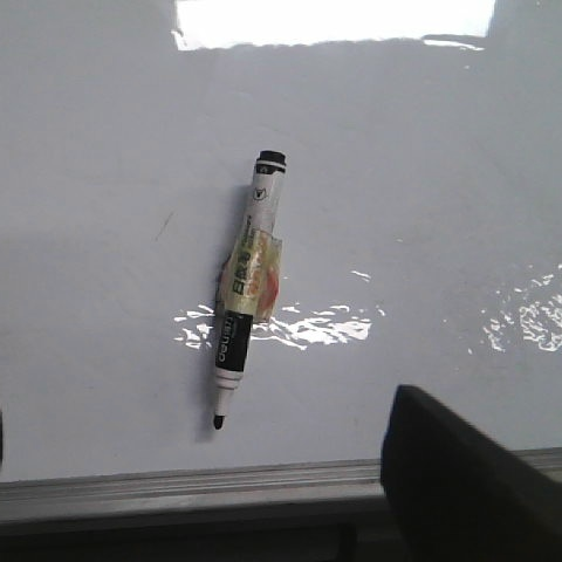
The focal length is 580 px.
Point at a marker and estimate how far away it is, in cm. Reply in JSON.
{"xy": [245, 283], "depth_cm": 27.6}
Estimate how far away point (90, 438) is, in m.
0.29
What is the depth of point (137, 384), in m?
0.29
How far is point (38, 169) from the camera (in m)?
0.29
